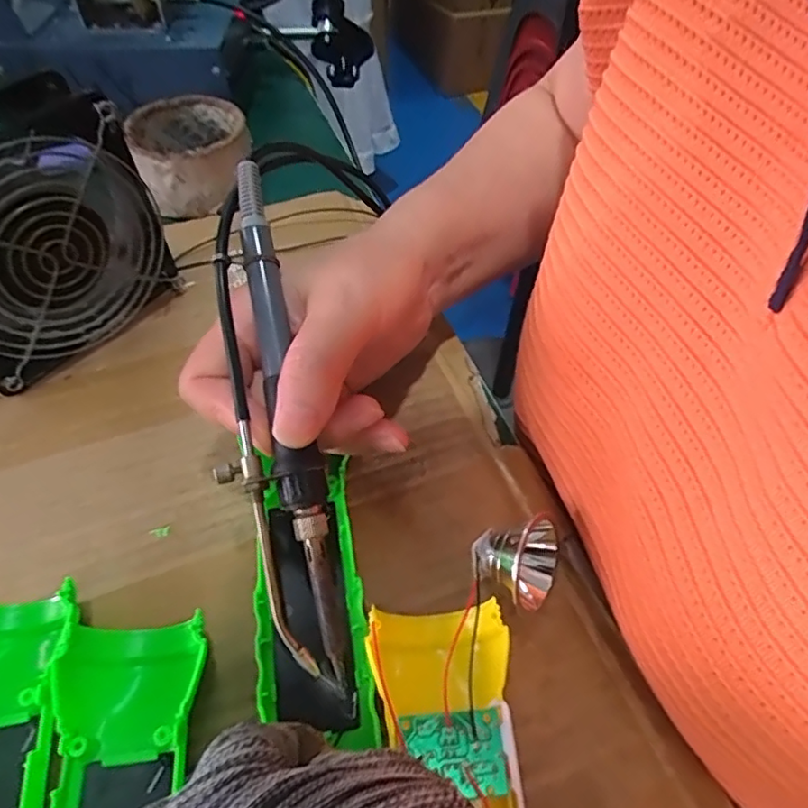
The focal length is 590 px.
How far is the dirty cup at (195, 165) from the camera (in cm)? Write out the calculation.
Edge pixels: (126, 142), (251, 142)
Actual span: about 9.0 cm
Apparent span = 251 - 126 = 125 px
Depth = focal length * actual span / apparent span = 590 * 9.0 / 125 = 42.5 cm
